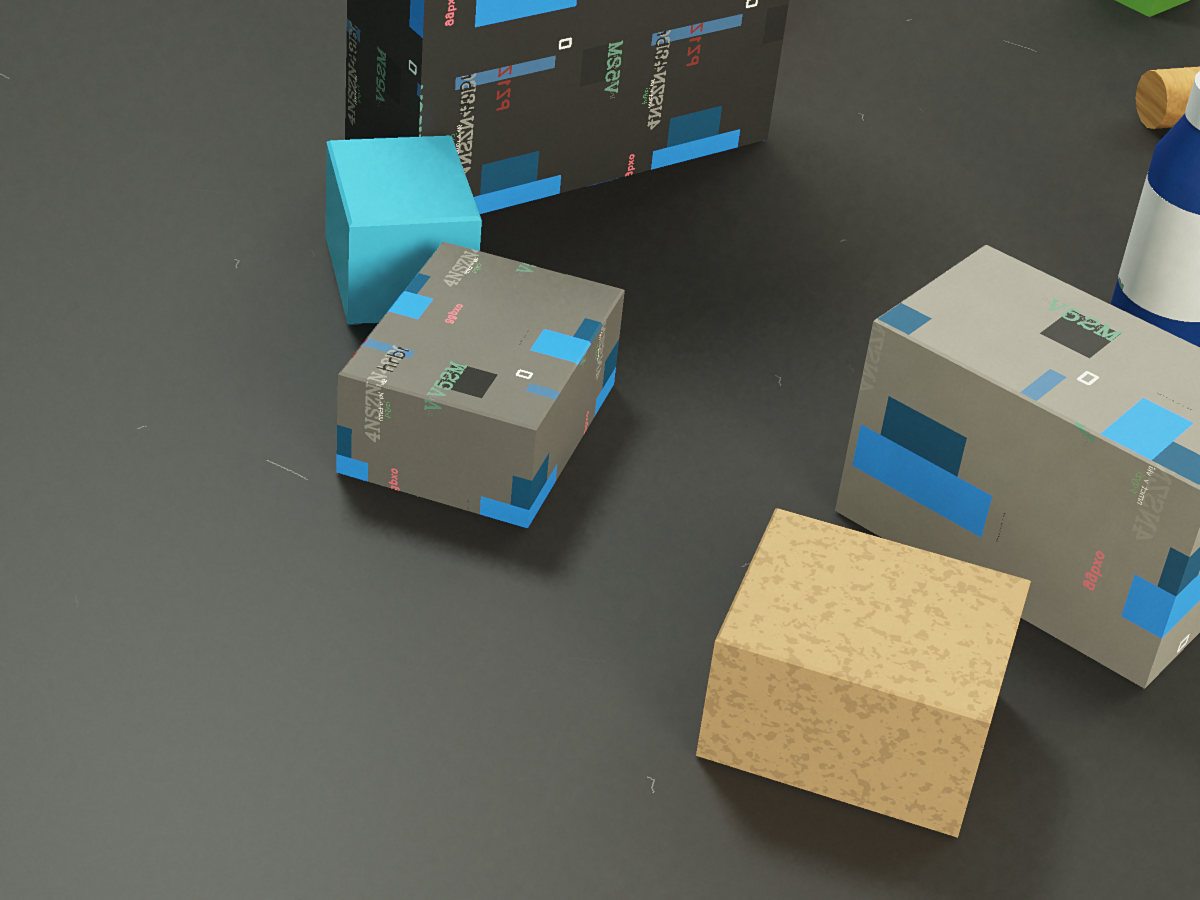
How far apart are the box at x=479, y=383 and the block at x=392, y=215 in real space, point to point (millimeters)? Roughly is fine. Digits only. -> 97
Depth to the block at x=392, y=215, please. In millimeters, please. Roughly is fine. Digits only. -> 726
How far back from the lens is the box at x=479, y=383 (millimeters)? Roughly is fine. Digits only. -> 658
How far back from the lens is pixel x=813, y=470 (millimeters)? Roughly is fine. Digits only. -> 705
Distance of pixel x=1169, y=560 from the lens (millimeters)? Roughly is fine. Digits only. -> 607
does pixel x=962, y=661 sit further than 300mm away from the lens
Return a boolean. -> true
